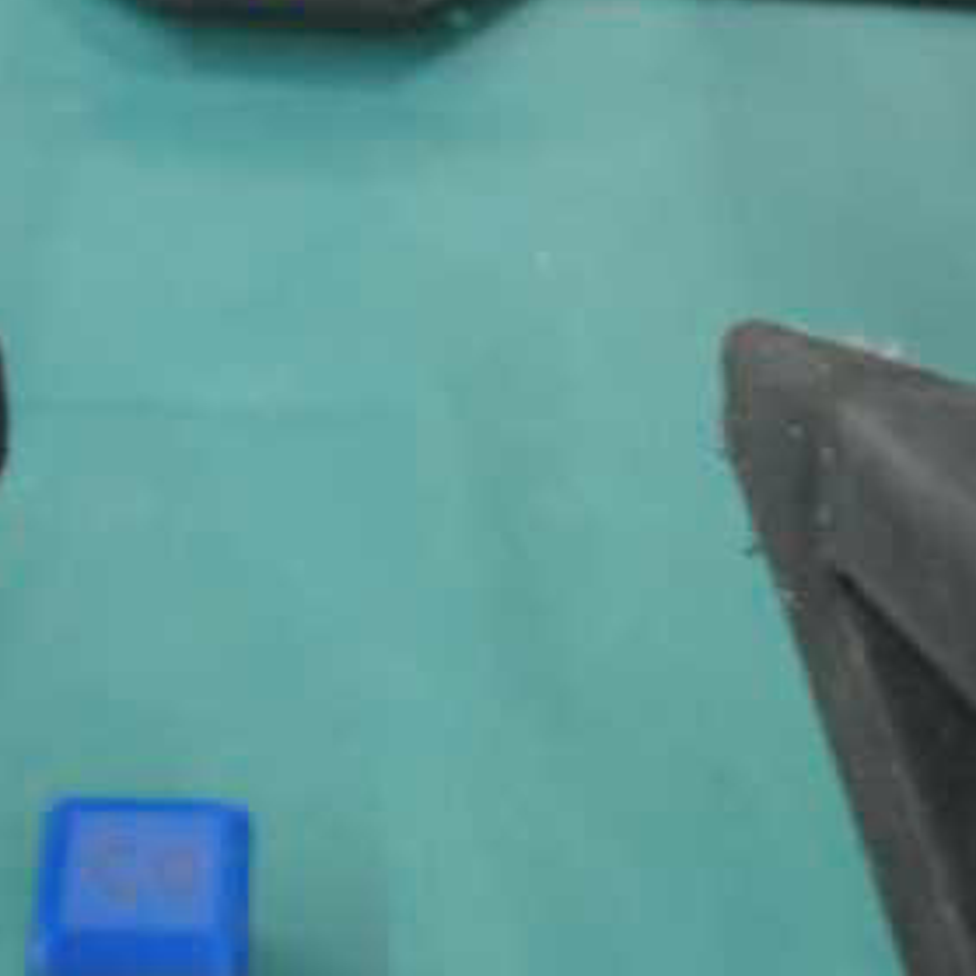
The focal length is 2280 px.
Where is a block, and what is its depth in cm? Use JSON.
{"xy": [145, 918], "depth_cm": 38.7}
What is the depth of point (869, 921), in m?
0.483
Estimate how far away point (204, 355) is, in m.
0.603
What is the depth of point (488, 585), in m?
0.548
